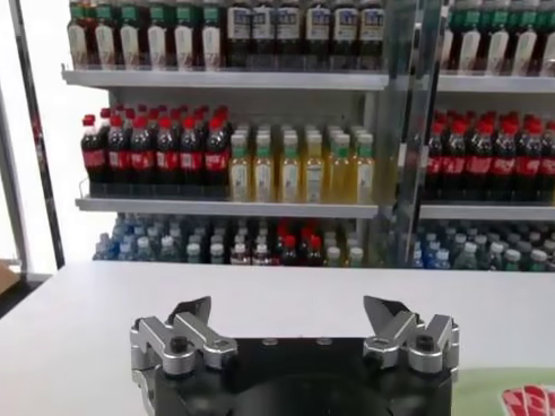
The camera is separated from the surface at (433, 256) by 1.175 m.
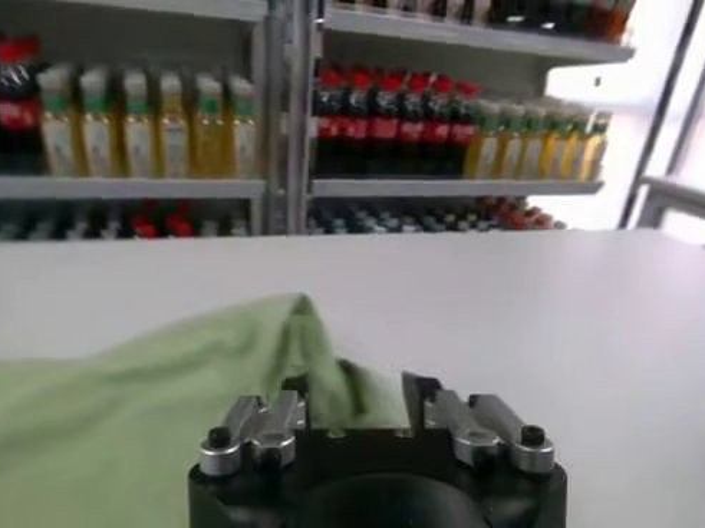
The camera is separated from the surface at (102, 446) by 0.241 m.
